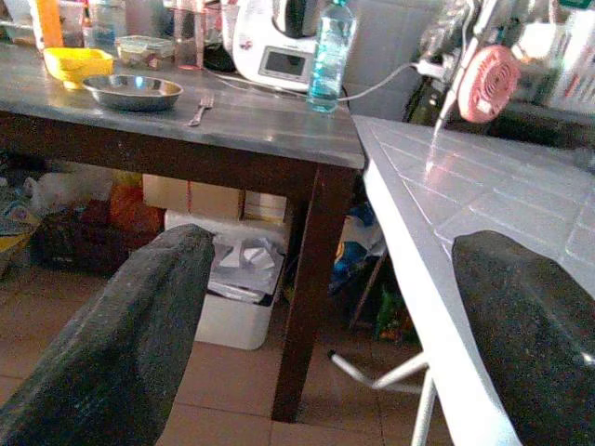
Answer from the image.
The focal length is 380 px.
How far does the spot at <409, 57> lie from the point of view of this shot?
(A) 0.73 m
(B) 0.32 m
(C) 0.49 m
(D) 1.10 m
(D)
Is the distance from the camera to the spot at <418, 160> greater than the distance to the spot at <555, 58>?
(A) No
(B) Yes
(A)
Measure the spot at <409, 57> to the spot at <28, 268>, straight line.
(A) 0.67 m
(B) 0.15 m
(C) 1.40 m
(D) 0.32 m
(C)
